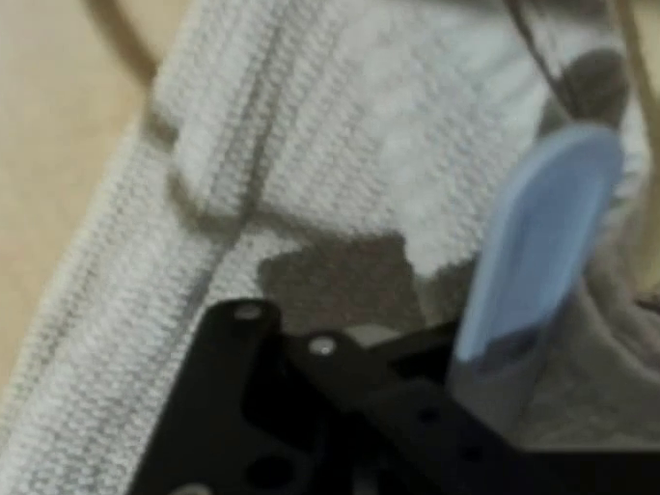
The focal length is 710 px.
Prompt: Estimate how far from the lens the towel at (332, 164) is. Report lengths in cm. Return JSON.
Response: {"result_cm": 16}

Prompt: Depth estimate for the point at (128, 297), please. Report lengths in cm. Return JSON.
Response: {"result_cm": 16}

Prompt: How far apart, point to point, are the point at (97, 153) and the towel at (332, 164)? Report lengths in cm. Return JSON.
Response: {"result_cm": 5}

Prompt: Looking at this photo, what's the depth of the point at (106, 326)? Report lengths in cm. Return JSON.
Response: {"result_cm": 16}

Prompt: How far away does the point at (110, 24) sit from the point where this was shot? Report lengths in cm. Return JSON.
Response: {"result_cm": 14}

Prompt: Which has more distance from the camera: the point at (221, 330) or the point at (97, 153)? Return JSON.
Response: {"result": "point at (97, 153)"}

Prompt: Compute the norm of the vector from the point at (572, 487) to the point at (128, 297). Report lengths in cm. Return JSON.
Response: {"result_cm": 11}

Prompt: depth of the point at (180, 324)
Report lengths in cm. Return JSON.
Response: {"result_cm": 17}

